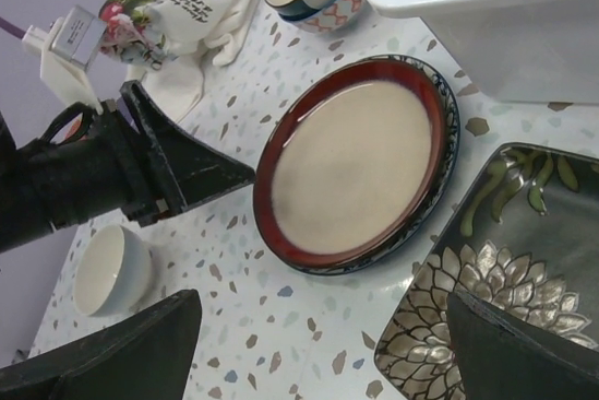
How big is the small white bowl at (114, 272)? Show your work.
True size ≈ 10.7 cm
Edge pixels: (97, 316), (131, 232)
Size in pixels = √((131 − 97)² + (316 − 232)²) = 91 px
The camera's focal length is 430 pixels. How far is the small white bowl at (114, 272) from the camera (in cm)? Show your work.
Distance = focal length × true size ÷ size in pixels = 430 × 10.7 ÷ 91 = 50.6 cm
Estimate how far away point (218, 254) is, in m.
0.498
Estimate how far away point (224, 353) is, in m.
0.443
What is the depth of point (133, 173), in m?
0.295
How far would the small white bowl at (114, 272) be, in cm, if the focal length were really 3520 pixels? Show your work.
Distance = focal length × true size ÷ size in pixels = 3520 × 10.7 ÷ 91 = 413.9 cm
